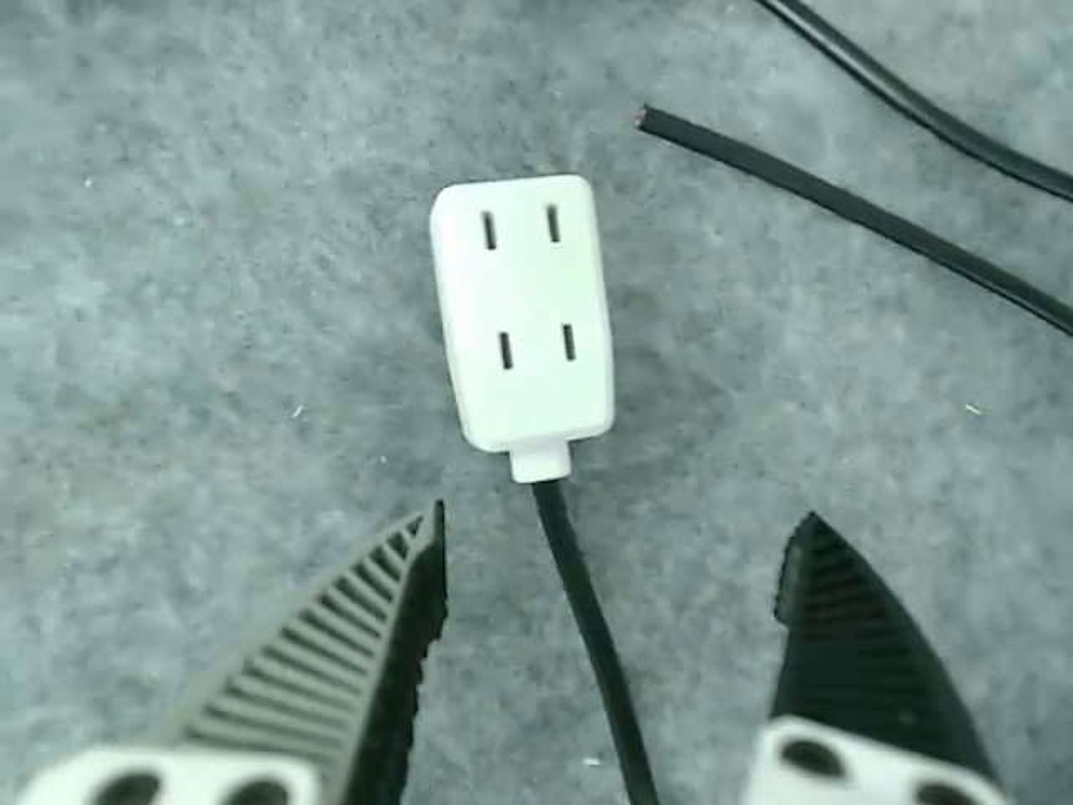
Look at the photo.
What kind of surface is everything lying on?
A mottled grey, felt-like surface

Planning a pinch grasp on the outlet socket at 522,312: how wide is it? Report lengths in cm. No need to be exact. Don't use digits.
Three centimetres.

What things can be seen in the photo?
A white two-outlet extension block on a black cord, other black cables, and two ribbed gripper fingers.

Need depth of the outlet socket at 522,312 from the camera. Report lengths in cm. No need to be exact. Don't use digits.
Fourteen centimetres.

How far does the outlet socket at 522,312 extend at its longest? Report lengths in cm. No need to be exact. Don't use digits.
Six centimetres.

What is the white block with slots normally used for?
Plugging in electrical devices

